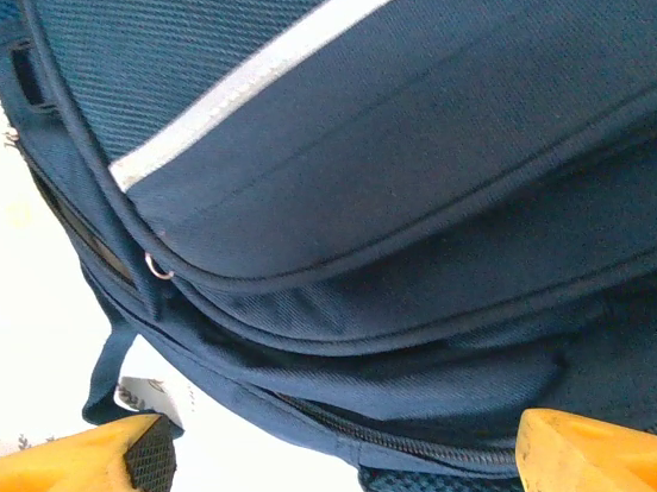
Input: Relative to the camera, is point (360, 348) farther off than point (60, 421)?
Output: Nope
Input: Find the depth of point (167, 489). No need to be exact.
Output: I'd say 9 cm.
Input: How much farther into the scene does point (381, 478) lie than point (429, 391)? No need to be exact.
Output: 3 cm farther.
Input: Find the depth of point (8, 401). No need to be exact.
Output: 25 cm, roughly.
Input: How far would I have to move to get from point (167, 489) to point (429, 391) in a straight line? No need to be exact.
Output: Just about 7 cm.
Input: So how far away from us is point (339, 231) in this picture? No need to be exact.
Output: 11 cm from the camera.
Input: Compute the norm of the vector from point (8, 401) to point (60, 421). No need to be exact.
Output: Approximately 3 cm.
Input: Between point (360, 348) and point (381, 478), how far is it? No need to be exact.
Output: My estimate is 7 cm.
